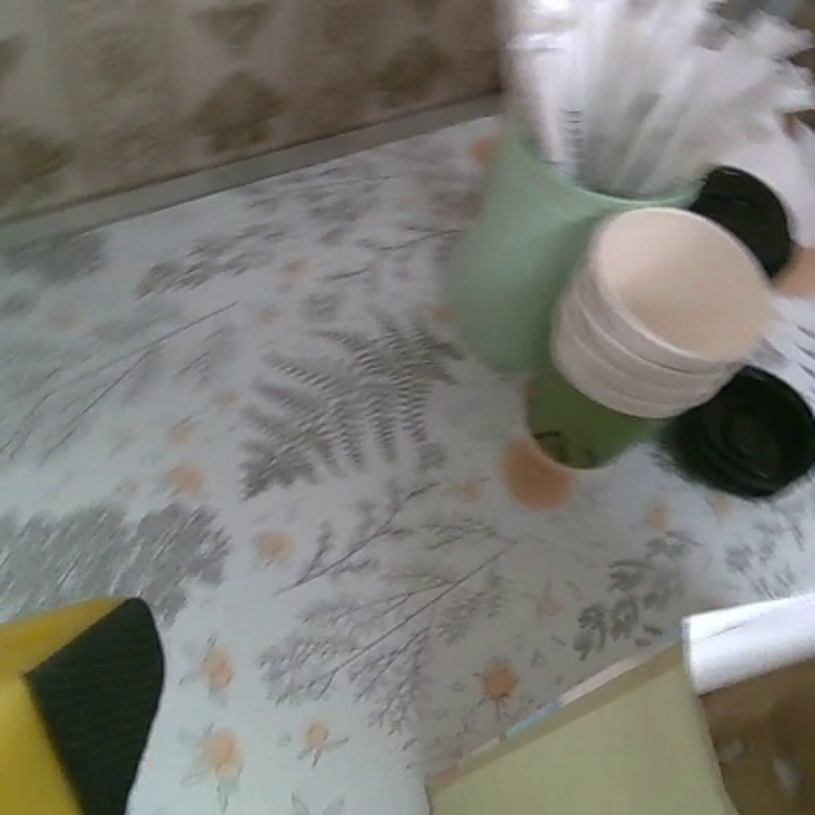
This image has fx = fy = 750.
tcp to the black lid at (x=748, y=442) along the approach axis, how far
(in centimeters) Approx. 33.6 cm
How big is the sideways gap from the hand to the black lid at (x=748, y=442), and which way in centimeters? Right by 15.8 cm
